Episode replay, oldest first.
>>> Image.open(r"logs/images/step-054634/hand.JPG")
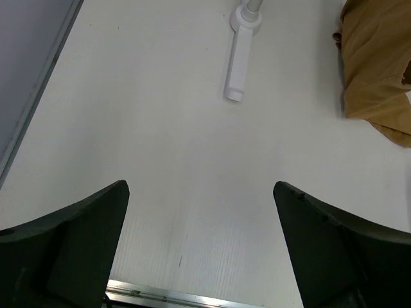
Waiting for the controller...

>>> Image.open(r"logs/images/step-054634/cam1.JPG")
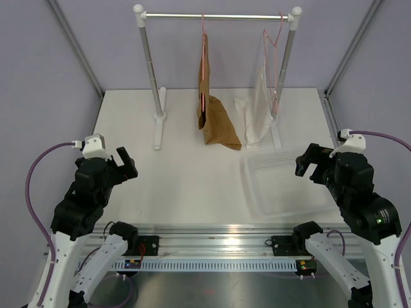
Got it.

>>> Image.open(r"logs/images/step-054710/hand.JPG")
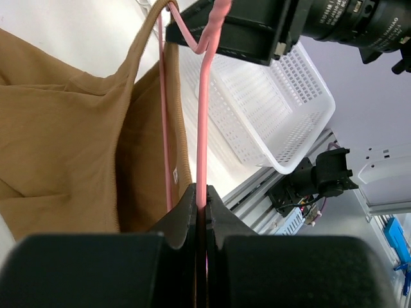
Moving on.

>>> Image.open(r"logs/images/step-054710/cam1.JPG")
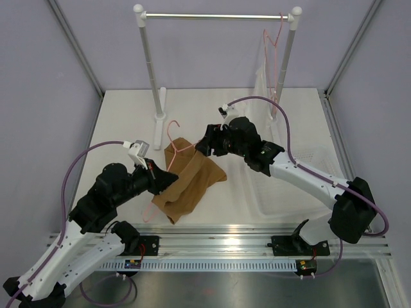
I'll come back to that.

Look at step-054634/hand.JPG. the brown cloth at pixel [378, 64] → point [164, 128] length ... 354 millimetres
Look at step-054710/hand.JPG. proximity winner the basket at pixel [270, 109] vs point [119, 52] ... point [119, 52]
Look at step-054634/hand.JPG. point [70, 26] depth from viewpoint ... 458 millimetres
